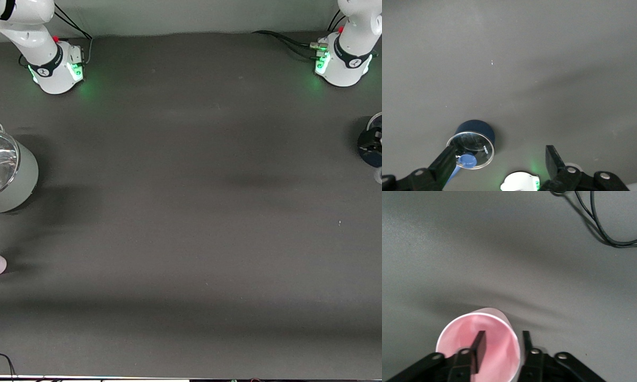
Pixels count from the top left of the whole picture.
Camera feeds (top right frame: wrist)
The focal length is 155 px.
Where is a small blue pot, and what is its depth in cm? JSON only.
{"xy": [475, 130], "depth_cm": 53.2}
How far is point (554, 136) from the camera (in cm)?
63.5
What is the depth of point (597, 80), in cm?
54.5
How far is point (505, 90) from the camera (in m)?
0.553
